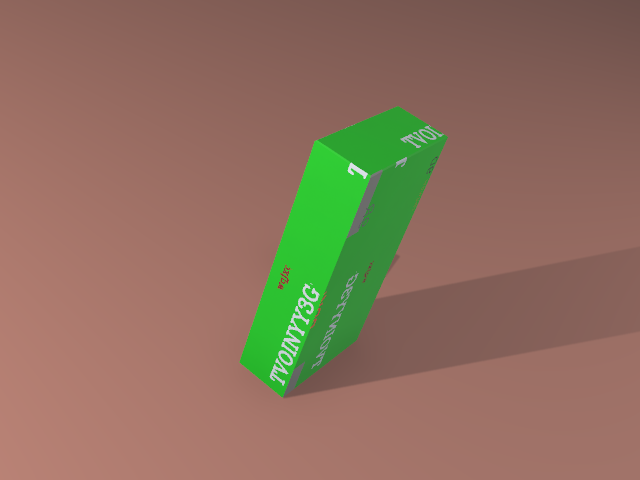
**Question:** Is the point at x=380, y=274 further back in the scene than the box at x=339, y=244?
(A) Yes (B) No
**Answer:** (A) Yes

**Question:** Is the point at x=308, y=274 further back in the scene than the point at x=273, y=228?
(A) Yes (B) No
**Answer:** (B) No

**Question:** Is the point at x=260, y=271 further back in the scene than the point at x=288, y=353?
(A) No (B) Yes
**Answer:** (B) Yes

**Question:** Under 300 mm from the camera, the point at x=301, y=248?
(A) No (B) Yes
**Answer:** (A) No

